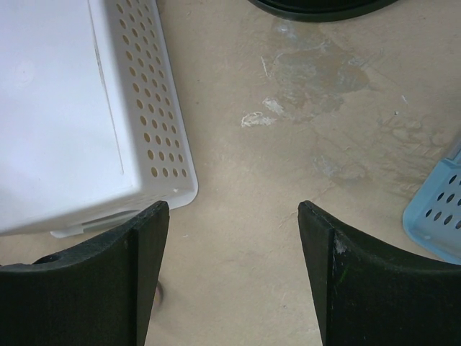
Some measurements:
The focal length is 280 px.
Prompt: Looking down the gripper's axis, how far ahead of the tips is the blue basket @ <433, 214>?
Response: 2.5 centimetres

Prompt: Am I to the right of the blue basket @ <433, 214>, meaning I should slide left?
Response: No

